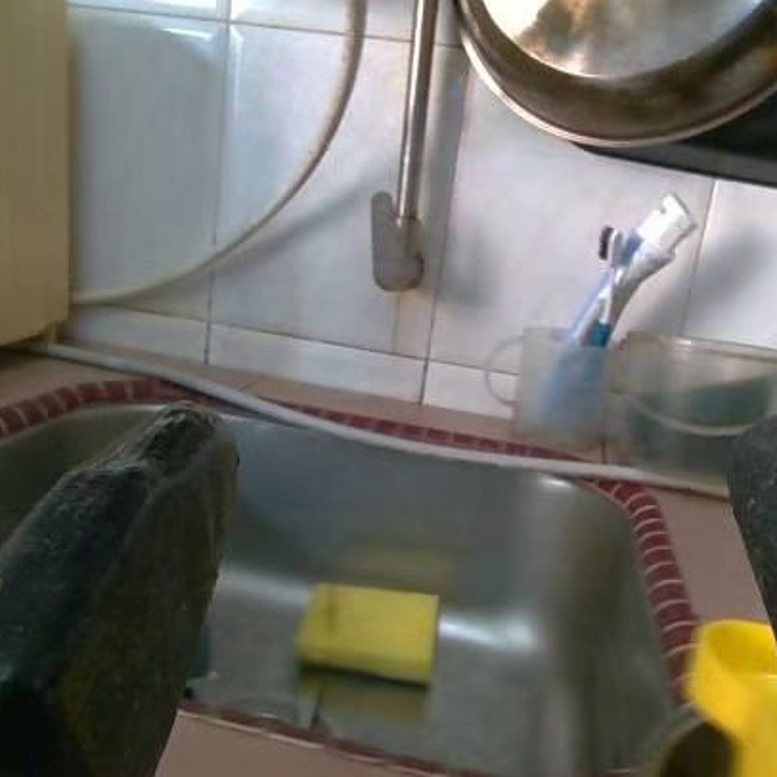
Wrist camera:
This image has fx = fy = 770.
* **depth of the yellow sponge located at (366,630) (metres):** 0.53
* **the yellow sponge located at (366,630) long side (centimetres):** 9
